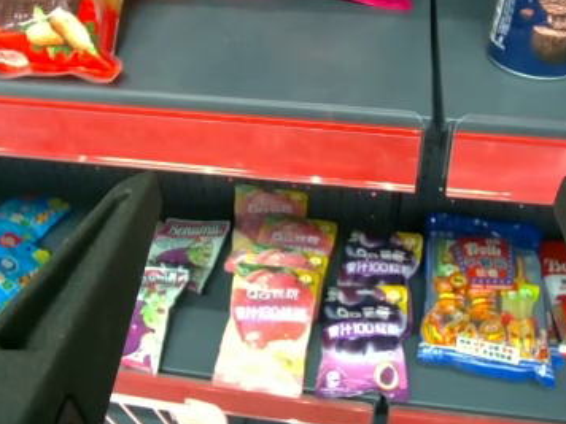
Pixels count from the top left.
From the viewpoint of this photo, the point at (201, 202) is 83 centimetres away.
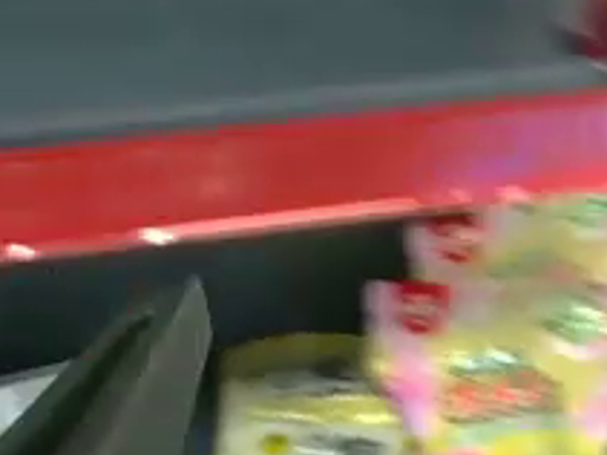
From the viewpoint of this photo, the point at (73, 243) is 39 centimetres away.
